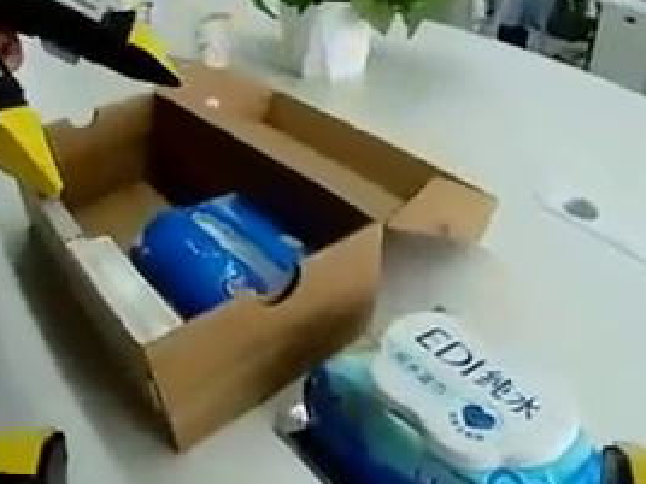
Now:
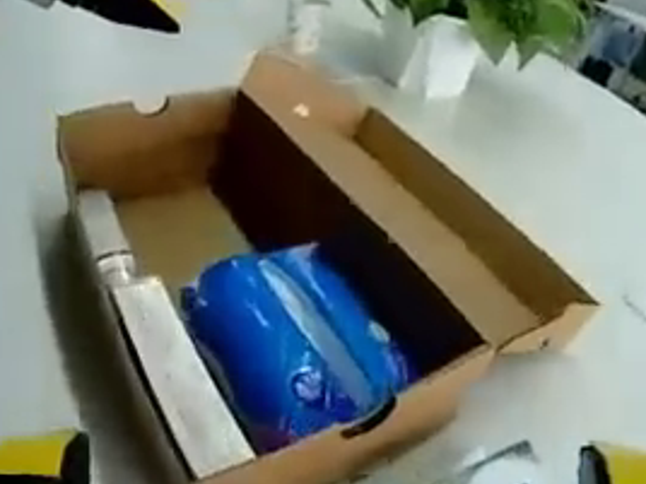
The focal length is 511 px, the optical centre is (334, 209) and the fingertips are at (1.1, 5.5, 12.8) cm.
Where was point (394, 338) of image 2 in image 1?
[306, 244]
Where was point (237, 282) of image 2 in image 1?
[172, 229]
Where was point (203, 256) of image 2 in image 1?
[143, 219]
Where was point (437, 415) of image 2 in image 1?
[353, 295]
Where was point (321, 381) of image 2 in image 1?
[246, 280]
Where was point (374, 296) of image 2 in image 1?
[286, 219]
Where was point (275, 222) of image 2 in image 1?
[203, 192]
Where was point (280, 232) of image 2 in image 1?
[205, 193]
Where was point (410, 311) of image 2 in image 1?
[318, 225]
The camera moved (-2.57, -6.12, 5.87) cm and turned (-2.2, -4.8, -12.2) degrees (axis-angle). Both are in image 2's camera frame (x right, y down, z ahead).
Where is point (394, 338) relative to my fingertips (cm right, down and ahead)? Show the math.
Same point in image 1: (306, 244)
Lens distortion: small
Corrected for the turn = (306, 244) rotated by (2.2, 4.8, 12.2) degrees = (344, 222)
Shift in y = 222 - 338 = -116 px
Pixels from centre = 222 - 209 = 13 px
Depth = (focal length × move down - pixels from centre × move ahead) / shift = (511 × (-6.12) - 13 × 5.87) / (-116) = (-3127.32 - 76.31) / (-116) = -3203.63 / (-116) = 27.6 cm
Right of the camera ≈ 3.3 cm
Down from the camera ≈ 7.2 cm
From the fingertips = (right, down, depth) - fingertips = (3.3, 7.2, 27.6) - (1.1, 5.5, 12.8) = (2.2, 1.7, 14.8) cm
Between the fingers? no
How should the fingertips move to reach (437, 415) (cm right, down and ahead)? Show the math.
Same point in image 1: (353, 295)
Lens distortion: too large to triangulate
Depth by eye ≈ 23.9 cm
Right of the camera ≈ 5.2 cm
Down from the camera ≈ 10.4 cm
From the fingertips = (right, down, depth) - fingertips = (5.2, 10.4, 23.9) - (1.1, 5.5, 12.8) = (4.1, 4.9, 11.1) cm
Between the fingers? no
